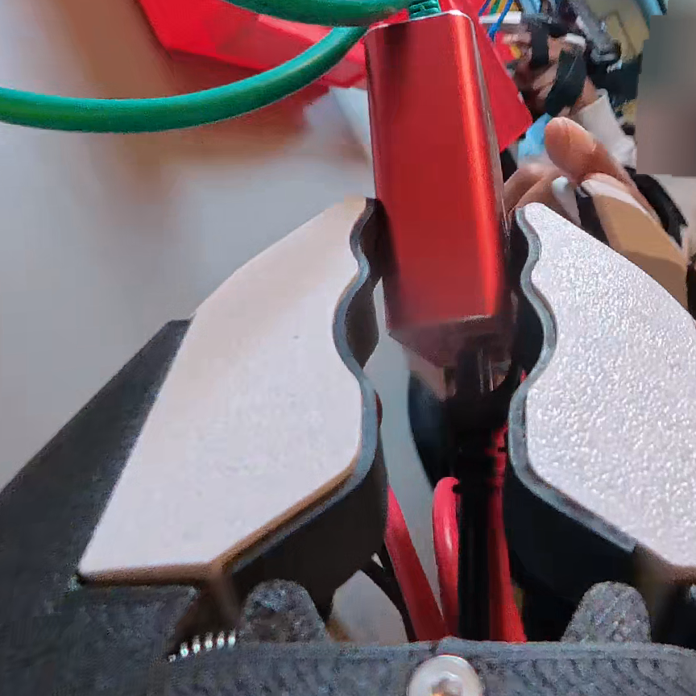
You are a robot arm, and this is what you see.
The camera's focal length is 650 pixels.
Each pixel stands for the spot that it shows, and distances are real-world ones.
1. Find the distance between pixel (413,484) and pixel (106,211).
approximately 0.200 m
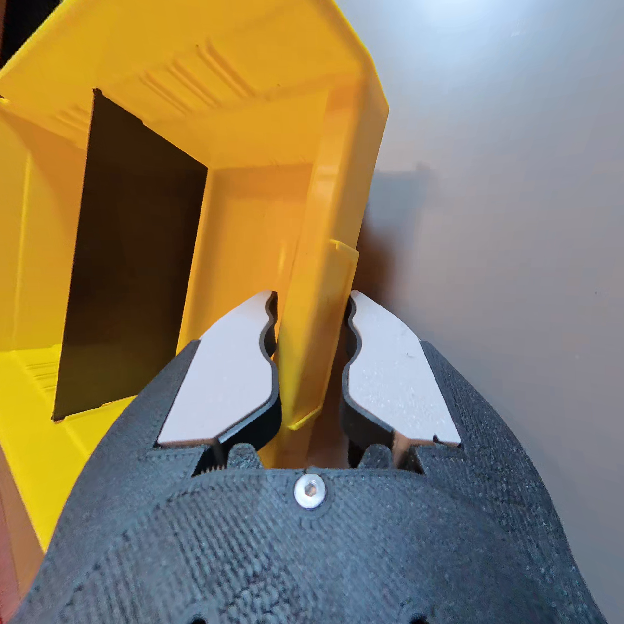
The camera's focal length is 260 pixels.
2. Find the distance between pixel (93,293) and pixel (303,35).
approximately 0.174 m
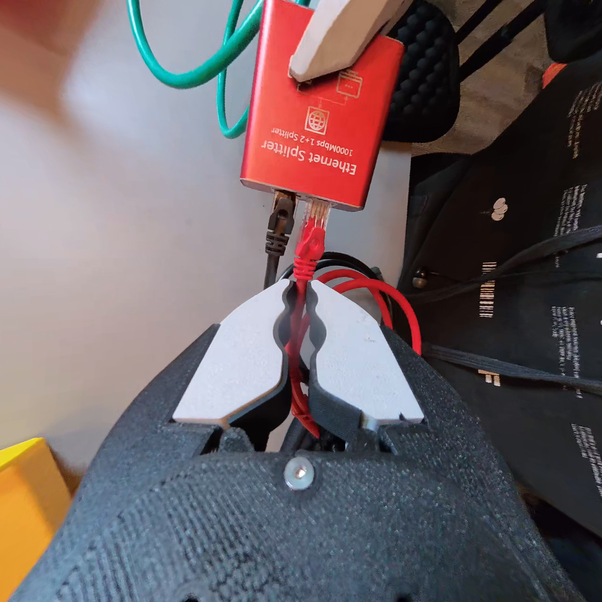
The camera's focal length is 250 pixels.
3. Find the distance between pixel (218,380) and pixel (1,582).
approximately 0.210 m
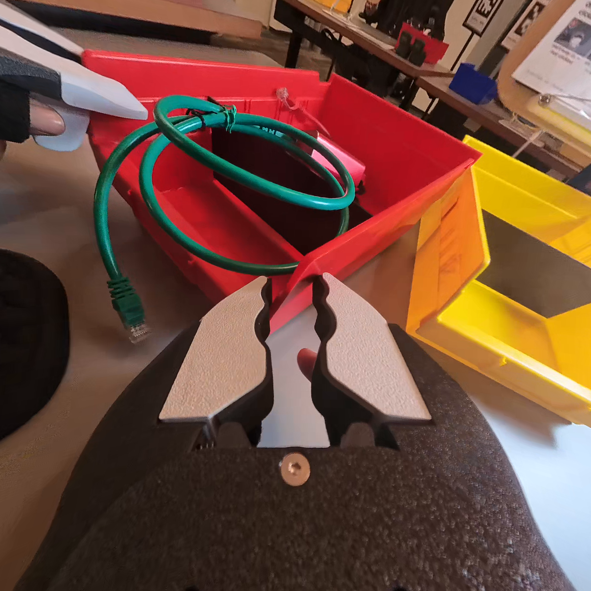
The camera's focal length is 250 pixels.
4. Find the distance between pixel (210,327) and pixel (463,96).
approximately 1.860 m
